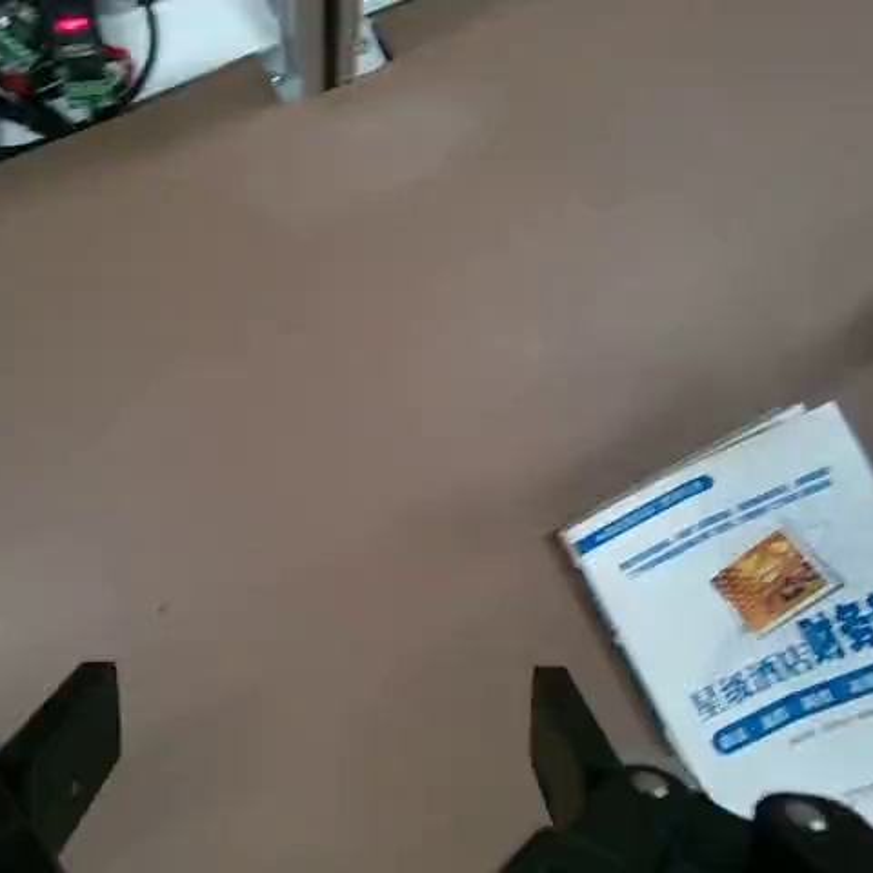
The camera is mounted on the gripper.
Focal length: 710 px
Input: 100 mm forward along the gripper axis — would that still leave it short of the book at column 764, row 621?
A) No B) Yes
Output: B)
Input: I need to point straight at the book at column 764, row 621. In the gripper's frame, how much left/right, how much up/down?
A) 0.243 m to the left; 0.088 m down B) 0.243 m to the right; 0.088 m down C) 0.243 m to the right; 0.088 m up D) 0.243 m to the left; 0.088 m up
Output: B)
